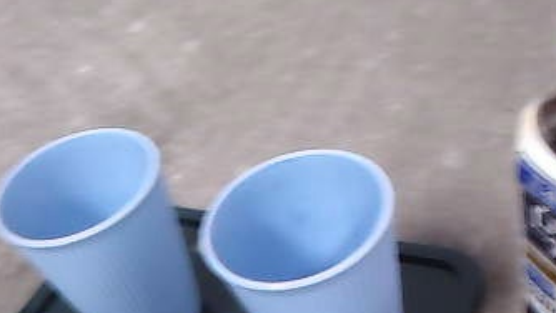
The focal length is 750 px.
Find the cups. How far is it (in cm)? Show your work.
Position in the image: (94, 242)
Edges: (57, 292), (165, 186)
Size in the image = √((165 − 57)² + (292 − 186)²) = 151 px
Actual size ≈ 7.5 cm
Distance from the camera = focal length × actual size ÷ size in the image = 750 × 7.5 ÷ 151 = 37.3 cm
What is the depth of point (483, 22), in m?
0.565
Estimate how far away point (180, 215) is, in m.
0.491
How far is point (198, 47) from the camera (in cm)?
63.4
